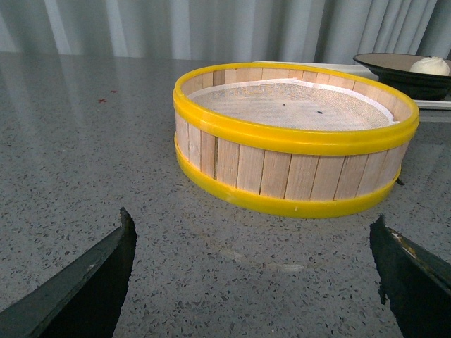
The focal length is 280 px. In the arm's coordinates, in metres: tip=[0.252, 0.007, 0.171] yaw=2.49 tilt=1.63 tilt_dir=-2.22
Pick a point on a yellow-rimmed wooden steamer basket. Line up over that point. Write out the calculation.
Yellow-rimmed wooden steamer basket: pixel (265, 168)
Spot straight below the gripper: below the image
Offset right in the image: about 0.018 m
Offset up in the image: about 0.088 m
Image right, in the arm's axes = (cos(yaw), sin(yaw)) = (cos(2.49), sin(2.49)) = (-0.795, 0.606)
Image up, in the arm's axes = (-sin(yaw), cos(yaw)) = (-0.606, -0.795)
Move = offset right * image right + offset up * image up = 0.018 * (-0.795, 0.606) + 0.088 * (-0.606, -0.795) = (-0.068, -0.059) m
New position = tip + move = (0.252, 0.007) + (-0.068, -0.059) = (0.184, -0.052) m
Distance to move = sqrt((-0.068)^2 + (-0.059)^2) = 0.090 m
Lined up before moving (within 0.02 m)? 0.090 >= 0.02, so no
